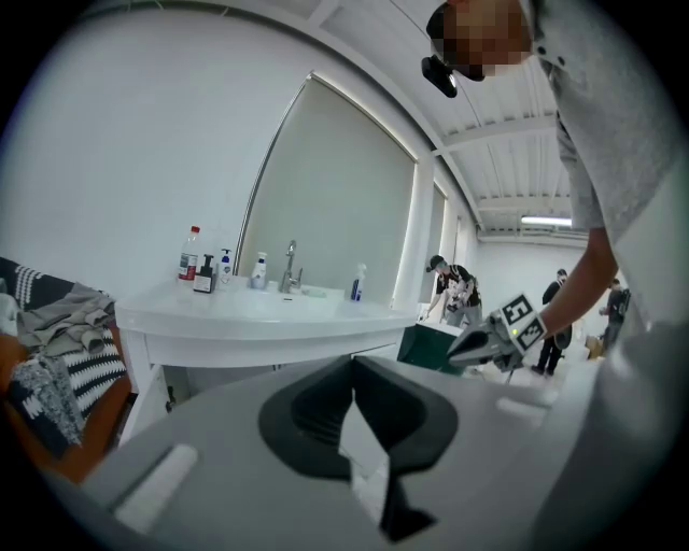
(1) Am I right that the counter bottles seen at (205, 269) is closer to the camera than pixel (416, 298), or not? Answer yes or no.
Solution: yes
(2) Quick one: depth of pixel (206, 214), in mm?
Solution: 559 mm
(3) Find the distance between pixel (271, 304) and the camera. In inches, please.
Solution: 22.2 in
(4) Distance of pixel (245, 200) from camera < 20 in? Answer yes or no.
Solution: no
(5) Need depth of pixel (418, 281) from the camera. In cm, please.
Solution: 168.2 cm
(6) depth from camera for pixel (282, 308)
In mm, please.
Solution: 544 mm
